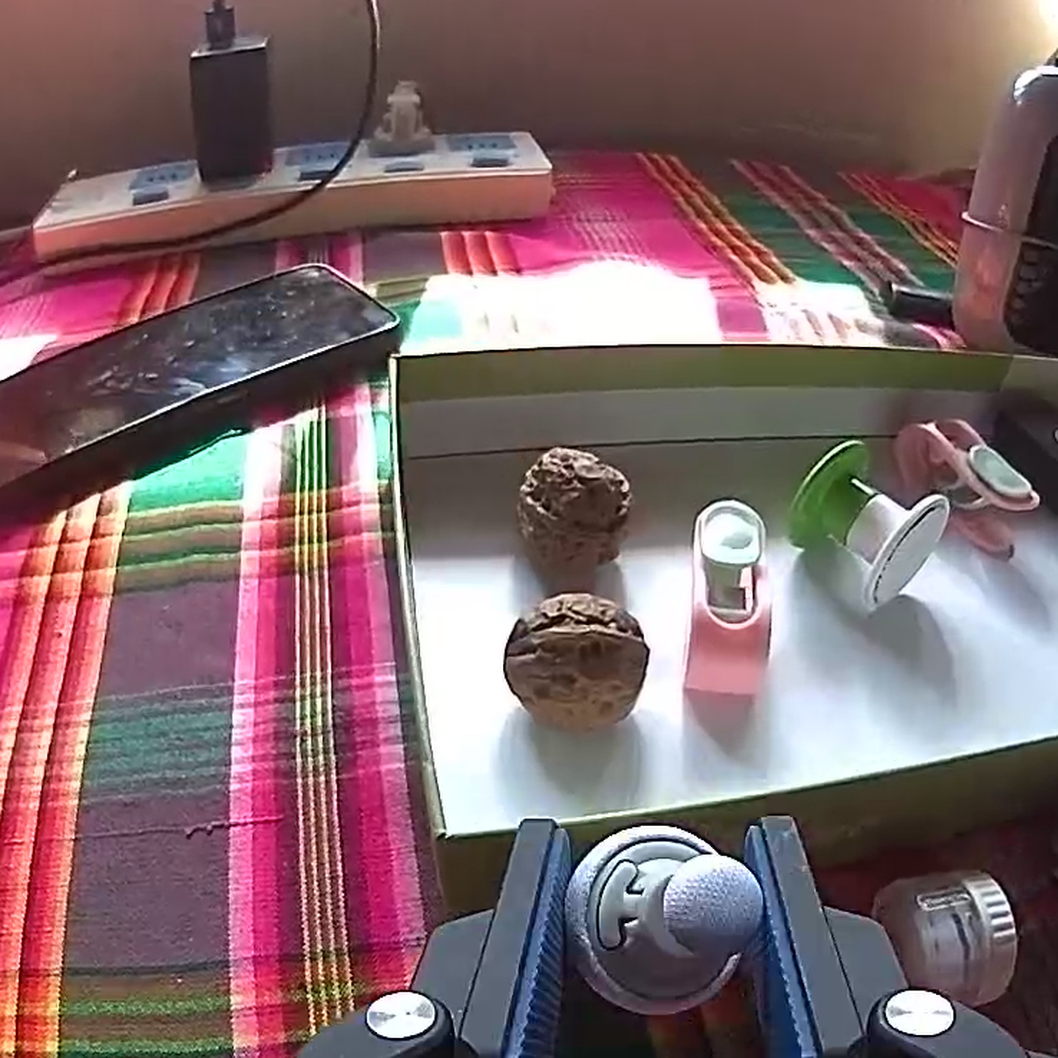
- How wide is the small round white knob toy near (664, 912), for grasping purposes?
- 2.5 cm
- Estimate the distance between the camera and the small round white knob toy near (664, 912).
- 10.0 cm
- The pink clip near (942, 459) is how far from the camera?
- 25.6 cm
